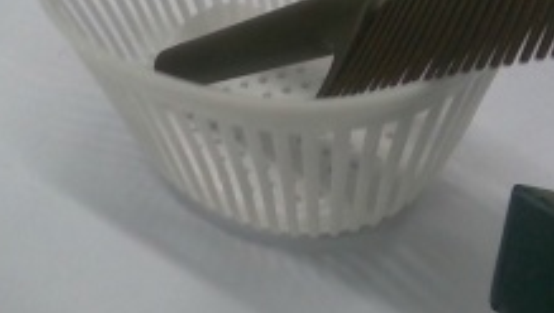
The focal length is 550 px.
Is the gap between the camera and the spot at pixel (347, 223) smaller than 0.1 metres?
No
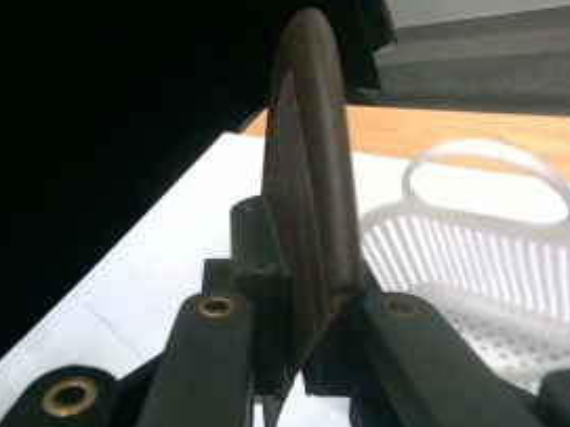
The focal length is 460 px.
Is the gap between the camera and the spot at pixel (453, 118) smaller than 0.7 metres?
Yes
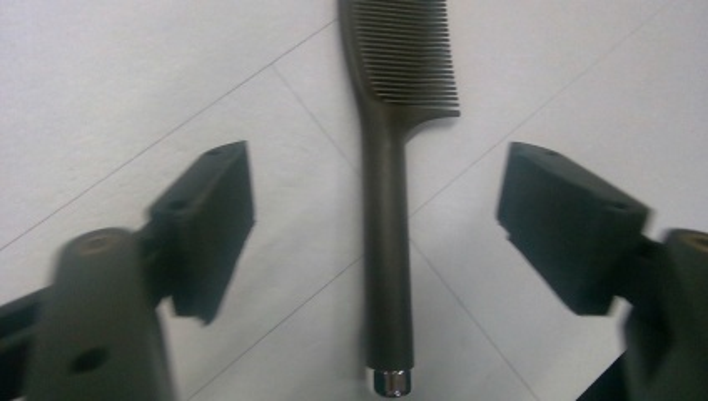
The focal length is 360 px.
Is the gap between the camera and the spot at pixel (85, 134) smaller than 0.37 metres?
Yes
